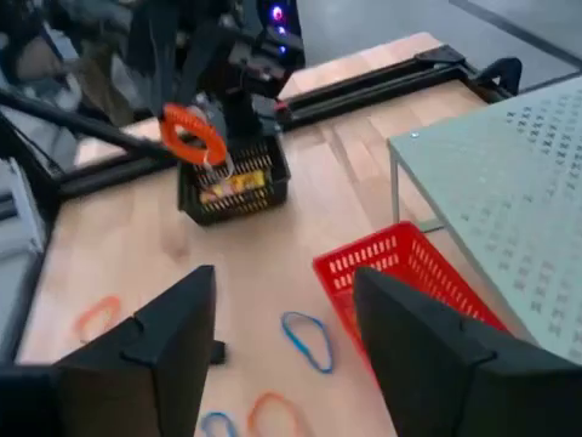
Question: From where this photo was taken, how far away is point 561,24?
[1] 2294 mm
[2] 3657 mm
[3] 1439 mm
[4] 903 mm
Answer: [1]

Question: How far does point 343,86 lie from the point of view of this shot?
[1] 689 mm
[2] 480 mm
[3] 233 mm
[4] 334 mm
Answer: [1]

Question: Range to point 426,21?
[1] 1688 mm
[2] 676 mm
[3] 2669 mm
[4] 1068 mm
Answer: [3]

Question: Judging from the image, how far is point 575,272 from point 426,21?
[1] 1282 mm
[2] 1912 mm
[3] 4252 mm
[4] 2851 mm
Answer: [4]

